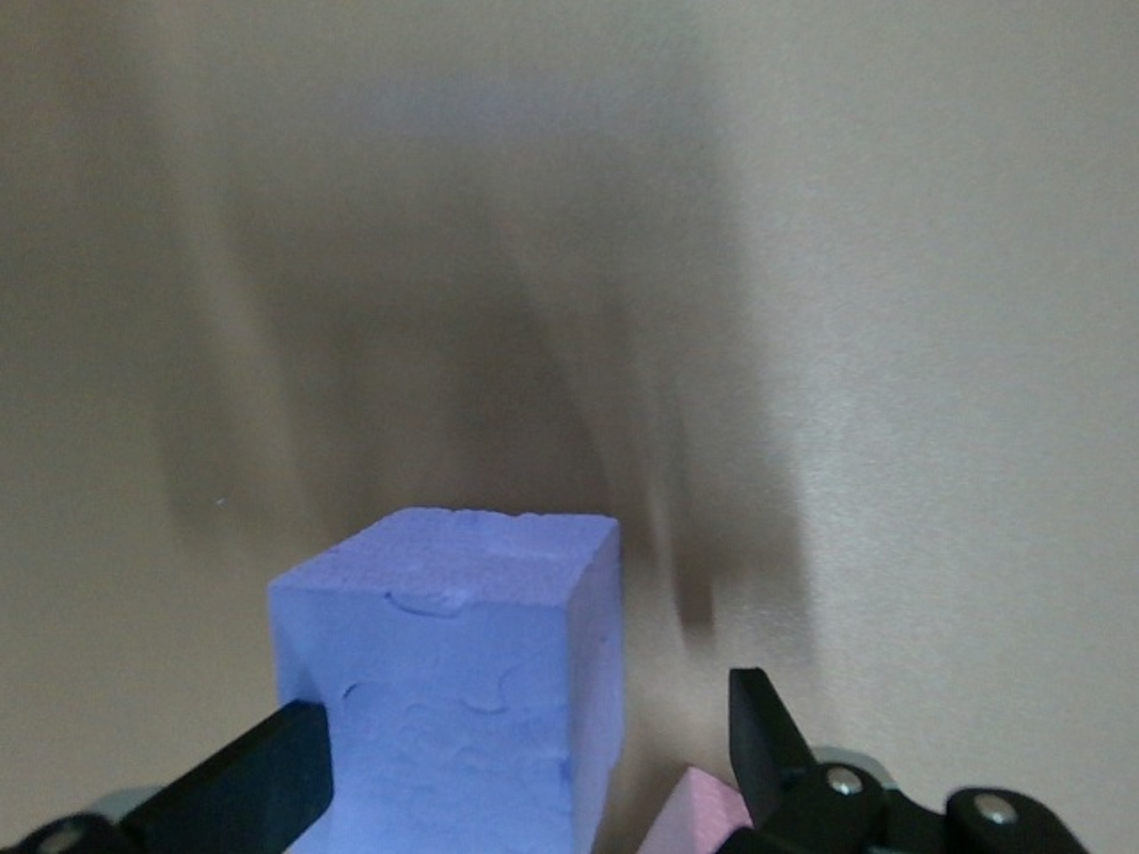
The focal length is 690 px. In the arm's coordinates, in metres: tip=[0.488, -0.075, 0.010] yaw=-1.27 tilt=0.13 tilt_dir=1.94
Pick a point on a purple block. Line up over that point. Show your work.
Purple block: at (452, 636)
Going straight down, the gripper lands at: (527, 680)
Error right in the picture ~ -0.006 m
Error up in the picture ~ 0.028 m
Picture right, in the arm's axes = (cos(yaw), sin(yaw)) = (cos(-1.27), sin(-1.27)) = (0.296, -0.955)
Picture up, in the arm's axes = (-sin(yaw), cos(yaw)) = (0.955, 0.296)
Move = error right * picture right + error up * picture up = -0.006 * (0.296, -0.955) + 0.028 * (0.955, 0.296) = (0.025, 0.014) m
Goal = tip + move = (0.488, -0.075) + (0.025, 0.014) = (0.513, -0.061) m
Length of the move = sqrt(0.025**2 + 0.014**2) = 0.029 m
Lined up already (within 0.02 m)? 0.029 >= 0.02, so no
